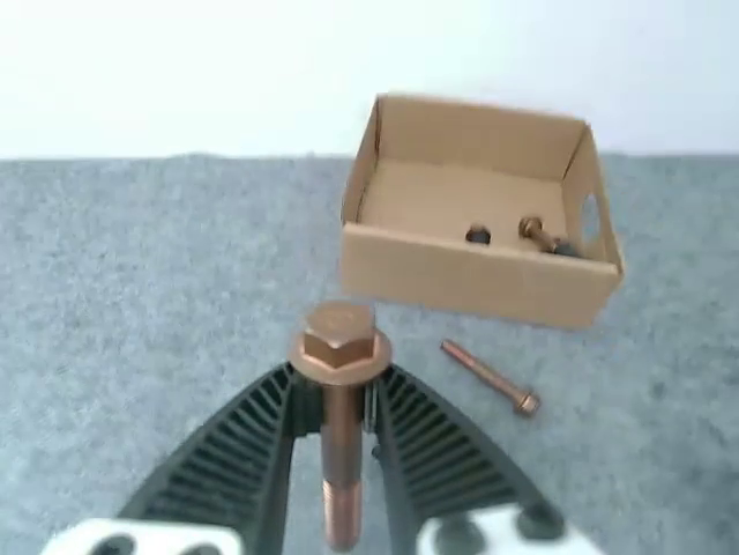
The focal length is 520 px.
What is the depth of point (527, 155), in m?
0.492
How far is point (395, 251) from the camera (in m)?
0.357
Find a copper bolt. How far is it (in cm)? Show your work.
Pixel: (524, 399)
Edges: (445, 352), (535, 409)
Size in pixels = √((535 − 445)² + (409 − 352)²) = 107 px
Real size ≈ 7.0 cm
Distance from the camera = focal length × real size ÷ size in pixels = 520 × 7.0 ÷ 107 = 34.0 cm
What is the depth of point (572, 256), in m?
0.402
